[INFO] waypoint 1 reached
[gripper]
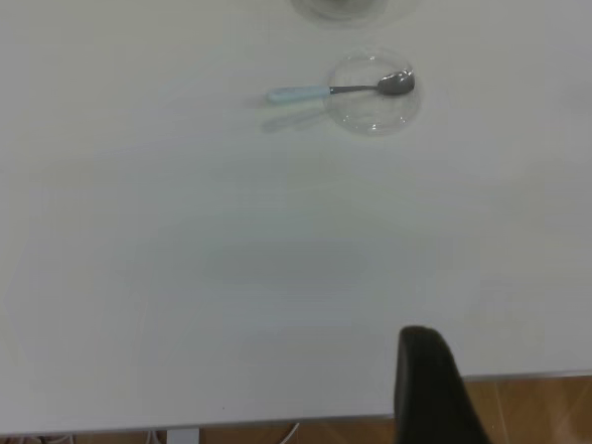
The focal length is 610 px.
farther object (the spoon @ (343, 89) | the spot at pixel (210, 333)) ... the spoon @ (343, 89)
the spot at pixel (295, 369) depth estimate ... 45.7 cm
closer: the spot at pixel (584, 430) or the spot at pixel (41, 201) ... the spot at pixel (41, 201)
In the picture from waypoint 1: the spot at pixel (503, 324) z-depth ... 47.2 cm
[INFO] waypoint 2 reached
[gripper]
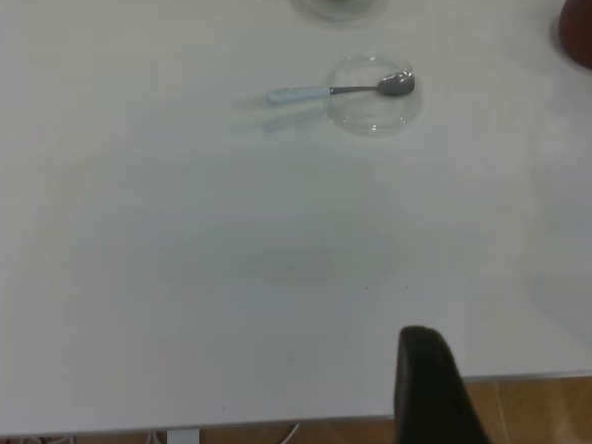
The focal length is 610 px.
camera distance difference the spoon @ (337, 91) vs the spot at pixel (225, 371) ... 10.8 cm
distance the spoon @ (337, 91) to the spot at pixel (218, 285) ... 21.1 cm
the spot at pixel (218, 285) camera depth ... 48.5 cm
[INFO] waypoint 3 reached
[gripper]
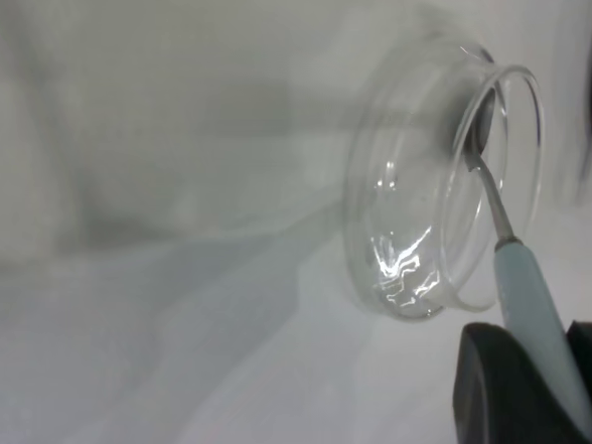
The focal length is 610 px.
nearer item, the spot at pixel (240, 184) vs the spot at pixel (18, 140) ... the spot at pixel (18, 140)
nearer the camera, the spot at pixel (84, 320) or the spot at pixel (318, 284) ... the spot at pixel (84, 320)
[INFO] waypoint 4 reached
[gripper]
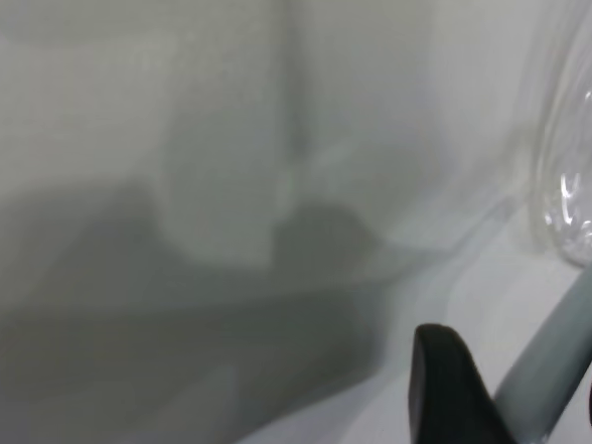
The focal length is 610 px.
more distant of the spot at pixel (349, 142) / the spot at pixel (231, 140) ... the spot at pixel (349, 142)
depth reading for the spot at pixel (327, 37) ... 10.5 cm
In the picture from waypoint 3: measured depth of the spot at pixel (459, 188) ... 22.5 cm
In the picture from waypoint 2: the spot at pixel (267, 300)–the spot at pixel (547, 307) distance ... 21.5 cm
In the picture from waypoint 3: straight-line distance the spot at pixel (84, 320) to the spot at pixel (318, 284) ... 7.3 cm
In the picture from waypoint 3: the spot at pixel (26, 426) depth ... 11.4 cm
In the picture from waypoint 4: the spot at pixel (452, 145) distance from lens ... 14.5 cm
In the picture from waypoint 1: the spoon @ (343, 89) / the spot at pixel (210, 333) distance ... 25.2 cm
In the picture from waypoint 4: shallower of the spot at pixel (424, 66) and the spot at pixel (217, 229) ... the spot at pixel (217, 229)
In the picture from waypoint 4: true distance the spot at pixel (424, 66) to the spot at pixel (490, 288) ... 8.7 cm
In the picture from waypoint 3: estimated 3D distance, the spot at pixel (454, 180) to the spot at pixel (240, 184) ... 10.5 cm
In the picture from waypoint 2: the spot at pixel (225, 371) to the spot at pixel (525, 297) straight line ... 23.7 cm
